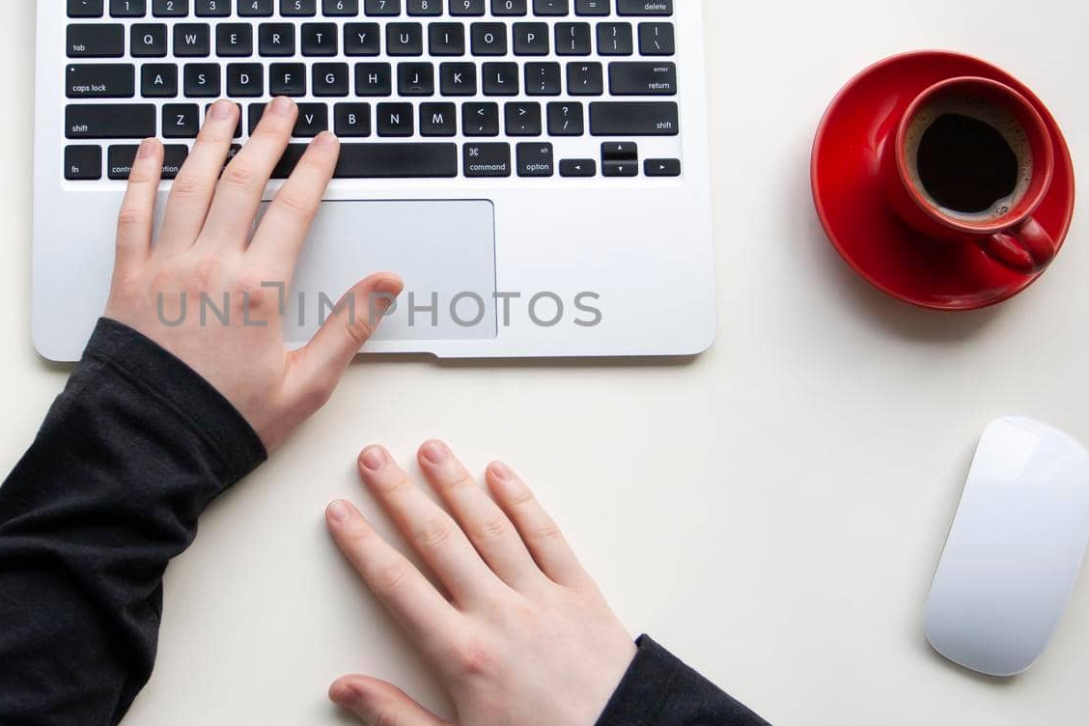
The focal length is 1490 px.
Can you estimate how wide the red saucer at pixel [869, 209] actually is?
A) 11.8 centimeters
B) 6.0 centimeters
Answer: A)
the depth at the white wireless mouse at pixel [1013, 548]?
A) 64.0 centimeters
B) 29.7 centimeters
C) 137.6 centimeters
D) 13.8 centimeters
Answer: A)
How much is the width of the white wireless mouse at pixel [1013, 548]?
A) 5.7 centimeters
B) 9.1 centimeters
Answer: A)
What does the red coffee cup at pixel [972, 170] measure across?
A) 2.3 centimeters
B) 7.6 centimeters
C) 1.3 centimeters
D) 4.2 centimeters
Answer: B)
